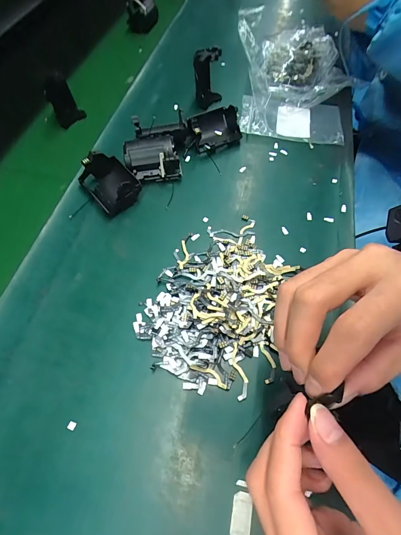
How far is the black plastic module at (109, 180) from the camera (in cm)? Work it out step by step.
Opposite edges: (84, 157), (130, 206)
Real size: about 8.4 cm
Size in pixels = sqrt((130 - 84)^2 + (206 - 157)^2) = 67 px
Focal length: about 300 px
Distance from the camera = focal length * real size / size in pixels = 300 * 8.4 / 67 = 37.6 cm
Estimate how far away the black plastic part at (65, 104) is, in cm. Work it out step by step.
Opposite edges: (47, 77), (74, 123)
Real size: about 8.1 cm
Size in pixels = sqrt((74 - 47)^2 + (123 - 77)^2) = 53 px
Distance from the camera = focal length * real size / size in pixels = 300 * 8.1 / 53 = 45.8 cm
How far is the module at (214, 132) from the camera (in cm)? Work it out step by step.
Opposite edges: (191, 145), (240, 129)
Real size: about 7.4 cm
Size in pixels = sqrt((240 - 191)^2 + (145 - 129)^2) = 52 px
Distance from the camera = focal length * real size / size in pixels = 300 * 7.4 / 52 = 42.7 cm
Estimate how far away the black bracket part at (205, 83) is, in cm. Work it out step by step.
Opposite edges: (206, 48), (206, 109)
Real size: about 9.5 cm
Size in pixels = 109 - 48 = 61 px
Distance from the camera = focal length * real size / size in pixels = 300 * 9.5 / 61 = 46.7 cm
